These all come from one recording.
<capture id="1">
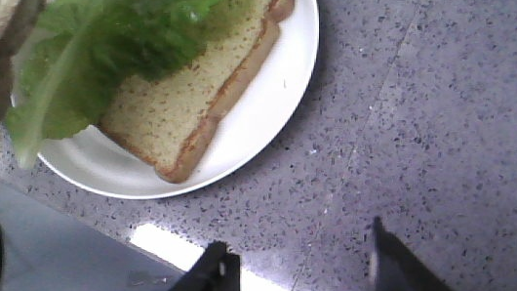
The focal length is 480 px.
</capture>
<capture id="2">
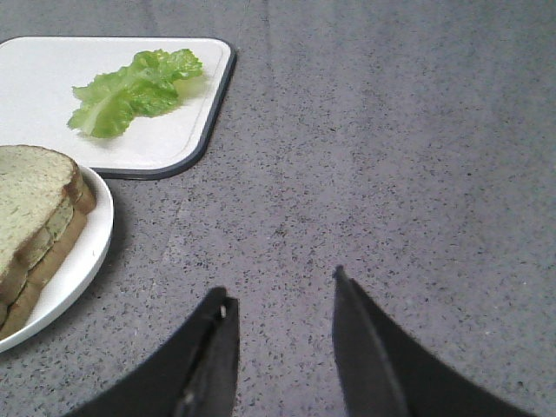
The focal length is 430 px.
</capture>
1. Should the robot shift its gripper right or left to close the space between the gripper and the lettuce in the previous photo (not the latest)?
Left.
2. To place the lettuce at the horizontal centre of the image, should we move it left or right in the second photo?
Right.
